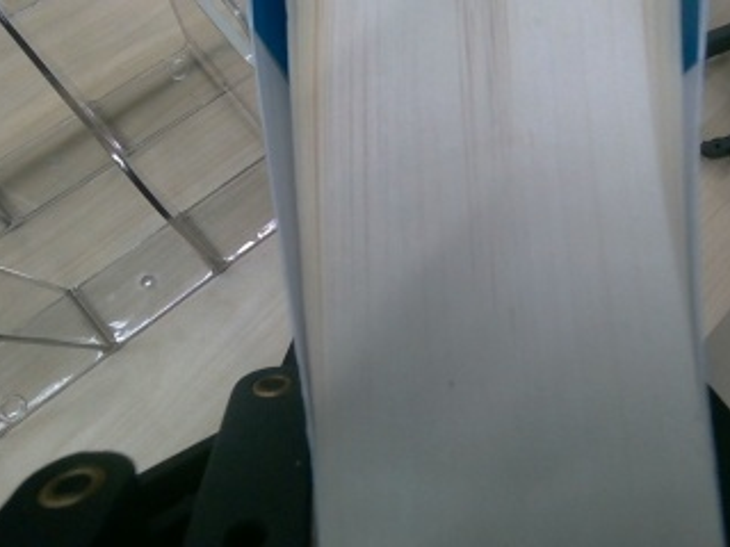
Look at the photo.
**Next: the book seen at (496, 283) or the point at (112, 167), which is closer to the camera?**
book seen at (496, 283)

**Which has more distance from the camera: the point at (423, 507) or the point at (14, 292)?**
point at (14, 292)

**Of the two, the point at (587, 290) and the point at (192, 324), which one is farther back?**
point at (192, 324)

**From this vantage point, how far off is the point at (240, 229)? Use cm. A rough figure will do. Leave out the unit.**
33

